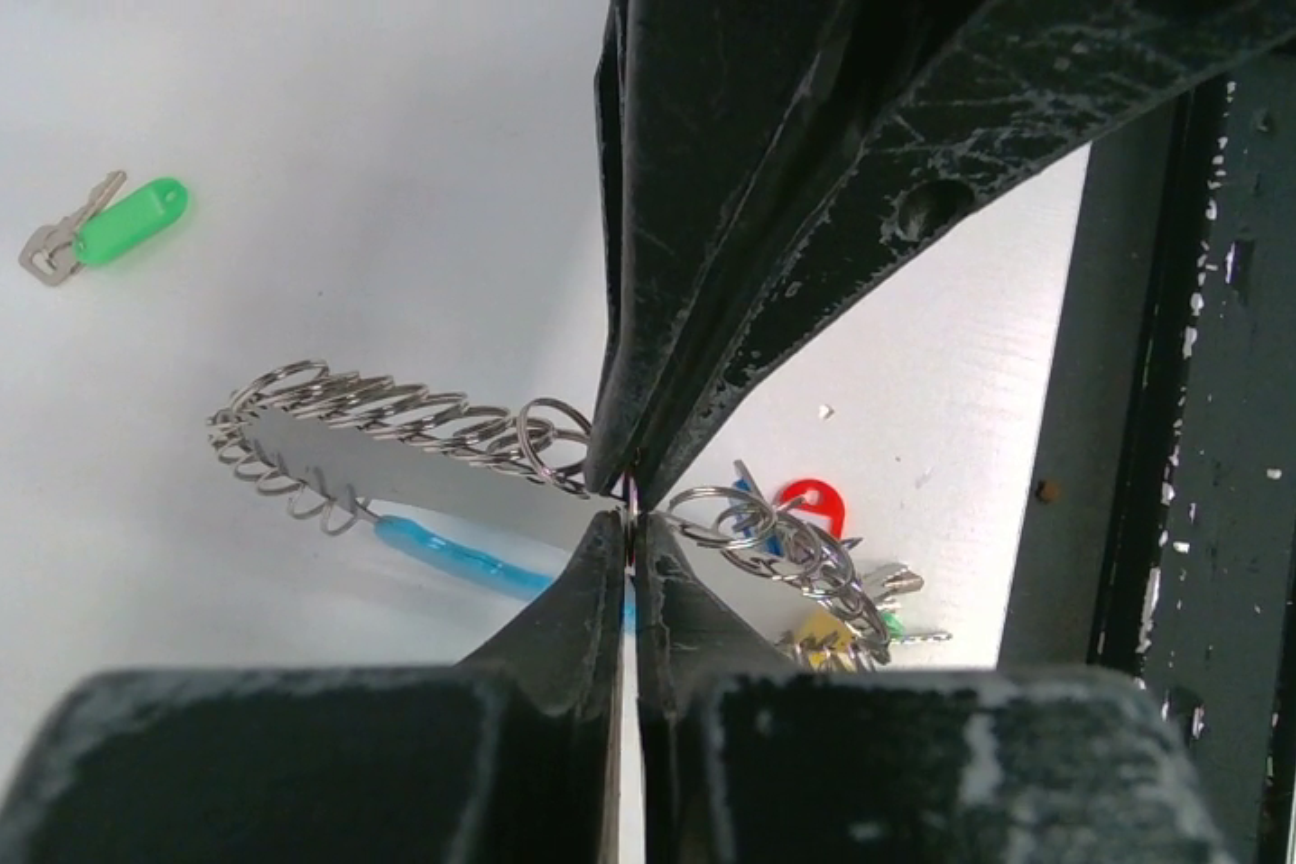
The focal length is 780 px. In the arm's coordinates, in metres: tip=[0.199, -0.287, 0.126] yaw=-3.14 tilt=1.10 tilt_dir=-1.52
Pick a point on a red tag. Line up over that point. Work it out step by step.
Red tag: at (823, 500)
Going straight down, the gripper lands at: (669, 564)
Error right in the picture ≈ 0.052 m
Error up in the picture ≈ 0.021 m
Picture right, in the arm's axes = (cos(yaw), sin(yaw)) = (cos(-3.14), sin(-3.14)) = (-1.000, -0.002)
Picture up, in the arm's axes = (-sin(yaw), cos(yaw)) = (0.002, -1.000)
Move = error right × picture right + error up × picture up = 0.052 × (-1.000, -0.002) + 0.021 × (0.002, -1.000) = (-0.052, -0.021) m
Goal = tip + move = (0.199, -0.287) + (-0.052, -0.021) = (0.147, -0.308) m
Length of the move = √((-0.052)² + (-0.021)²) = 0.056 m
Lined up before moving (within 0.02 m)? 0.056 ≥ 0.02, so no
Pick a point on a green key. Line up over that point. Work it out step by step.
Green key: at (148, 208)
Going straight down, the gripper lands at: (669, 564)
Error right in the picture ≈ -0.201 m
Error up in the picture ≈ 0.138 m
Picture right, in the arm's axes = (cos(yaw), sin(yaw)) = (cos(-3.14), sin(-3.14)) = (-1.000, -0.002)
Picture up, in the arm's axes = (-sin(yaw), cos(yaw)) = (0.002, -1.000)
Move = error right × picture right + error up × picture up = -0.201 × (-1.000, -0.002) + 0.138 × (0.002, -1.000) = (0.201, -0.138) m
Goal = tip + move = (0.199, -0.287) + (0.201, -0.138) = (0.400, -0.425) m
Length of the move = √(0.201² + (-0.138)²) = 0.244 m
Lined up before moving (within 0.02 m)? 0.244 ≥ 0.02, so no
